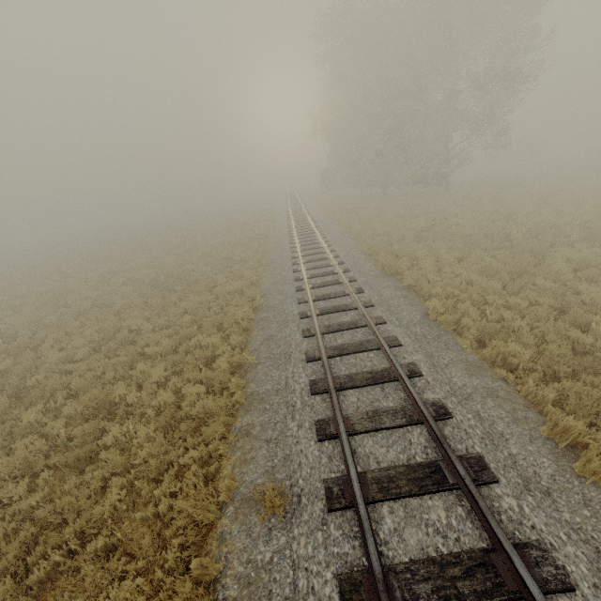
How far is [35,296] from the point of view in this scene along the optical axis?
1964 centimetres

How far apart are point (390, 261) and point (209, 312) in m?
7.90

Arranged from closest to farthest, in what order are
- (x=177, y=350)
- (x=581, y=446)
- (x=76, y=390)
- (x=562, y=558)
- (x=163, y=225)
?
1. (x=562, y=558)
2. (x=581, y=446)
3. (x=76, y=390)
4. (x=177, y=350)
5. (x=163, y=225)

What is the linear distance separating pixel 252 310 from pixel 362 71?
28.6m

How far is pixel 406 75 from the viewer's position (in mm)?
25234

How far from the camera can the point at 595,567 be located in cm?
341

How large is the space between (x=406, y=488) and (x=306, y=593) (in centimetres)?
185

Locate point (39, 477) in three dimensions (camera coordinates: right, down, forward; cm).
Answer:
(-537, 364, 619)

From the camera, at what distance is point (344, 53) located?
26.3 m

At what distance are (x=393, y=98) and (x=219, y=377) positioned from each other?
88.3ft

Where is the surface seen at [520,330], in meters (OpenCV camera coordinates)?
(6.02, 0.81, 8.22)

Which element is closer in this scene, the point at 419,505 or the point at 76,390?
the point at 419,505

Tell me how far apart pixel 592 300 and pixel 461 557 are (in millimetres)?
8801

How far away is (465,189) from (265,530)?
33784mm

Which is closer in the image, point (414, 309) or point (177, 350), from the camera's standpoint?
point (414, 309)

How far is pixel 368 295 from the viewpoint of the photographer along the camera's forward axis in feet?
35.4

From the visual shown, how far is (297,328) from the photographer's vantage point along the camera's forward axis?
31.0 feet

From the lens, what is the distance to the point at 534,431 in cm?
514

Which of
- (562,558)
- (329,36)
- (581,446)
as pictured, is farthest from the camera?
(329,36)

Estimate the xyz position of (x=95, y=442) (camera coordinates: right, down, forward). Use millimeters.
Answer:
(-4772, 3309, 6988)

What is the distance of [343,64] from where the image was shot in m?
26.9

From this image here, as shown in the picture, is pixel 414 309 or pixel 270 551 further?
pixel 414 309

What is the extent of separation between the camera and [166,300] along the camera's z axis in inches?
567
